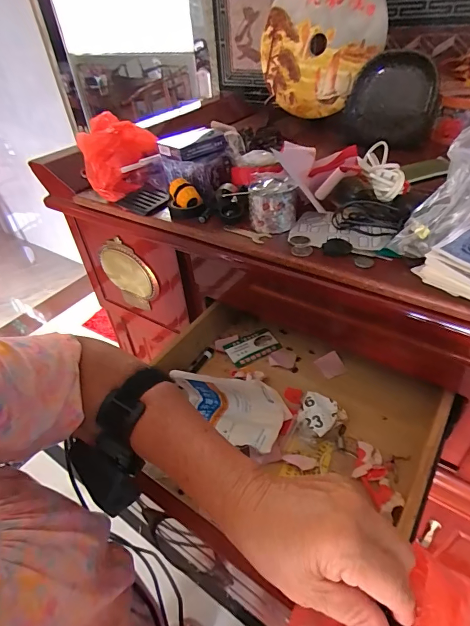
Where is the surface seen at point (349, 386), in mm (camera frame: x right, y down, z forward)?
(173, 111, 562)

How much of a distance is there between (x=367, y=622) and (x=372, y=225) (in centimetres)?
37.6

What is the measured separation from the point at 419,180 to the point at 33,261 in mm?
2613

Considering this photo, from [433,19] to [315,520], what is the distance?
1.067m

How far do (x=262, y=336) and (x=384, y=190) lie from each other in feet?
0.997

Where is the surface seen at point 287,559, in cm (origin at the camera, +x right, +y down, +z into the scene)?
(3.0, 13.9, 21.0)

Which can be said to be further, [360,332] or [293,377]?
[293,377]

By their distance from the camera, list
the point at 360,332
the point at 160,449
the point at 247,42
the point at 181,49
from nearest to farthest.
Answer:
the point at 160,449, the point at 360,332, the point at 247,42, the point at 181,49

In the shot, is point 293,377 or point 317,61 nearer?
point 293,377

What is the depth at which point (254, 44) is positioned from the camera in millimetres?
908

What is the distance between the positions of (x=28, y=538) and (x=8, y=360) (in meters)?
0.119

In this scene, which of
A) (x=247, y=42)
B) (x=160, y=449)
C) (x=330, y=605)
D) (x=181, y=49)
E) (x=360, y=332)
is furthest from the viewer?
(x=181, y=49)

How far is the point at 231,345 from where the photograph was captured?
0.638 metres

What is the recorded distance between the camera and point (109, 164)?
1.842 ft

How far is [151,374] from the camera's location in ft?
1.062

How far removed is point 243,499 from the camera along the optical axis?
0.777 ft

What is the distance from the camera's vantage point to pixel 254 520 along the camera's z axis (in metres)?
0.224

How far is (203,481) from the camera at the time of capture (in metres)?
0.251

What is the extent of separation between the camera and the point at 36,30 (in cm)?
186.0

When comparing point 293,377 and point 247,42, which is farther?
point 247,42

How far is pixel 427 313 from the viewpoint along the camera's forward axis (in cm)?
37.5

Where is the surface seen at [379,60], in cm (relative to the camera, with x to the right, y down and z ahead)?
(25.0, -43.7, 64.2)

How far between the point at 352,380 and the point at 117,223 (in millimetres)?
445
